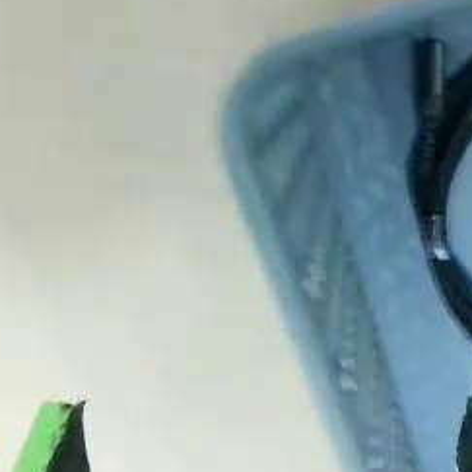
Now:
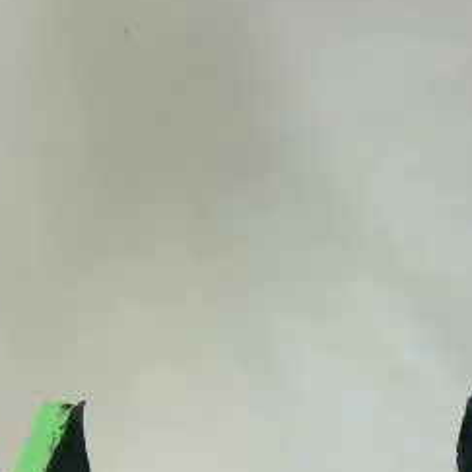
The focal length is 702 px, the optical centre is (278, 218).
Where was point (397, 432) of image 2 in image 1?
[132, 278]
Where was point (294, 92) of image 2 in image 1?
out of view
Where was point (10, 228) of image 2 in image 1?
out of view
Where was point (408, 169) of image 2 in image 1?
out of view
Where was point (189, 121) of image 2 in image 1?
out of view
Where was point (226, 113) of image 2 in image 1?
out of view
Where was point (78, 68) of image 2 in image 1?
out of view
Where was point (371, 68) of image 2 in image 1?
out of view
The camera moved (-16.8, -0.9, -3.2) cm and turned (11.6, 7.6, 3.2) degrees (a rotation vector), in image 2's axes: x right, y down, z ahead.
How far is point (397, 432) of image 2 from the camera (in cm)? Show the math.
In image 1: (132, 278)
Lens distortion: too large to triangulate
Depth ≈ 33.7 cm
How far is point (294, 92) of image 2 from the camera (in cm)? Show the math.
In image 1: out of view, so can't triangulate
Depth ≈ 31.2 cm
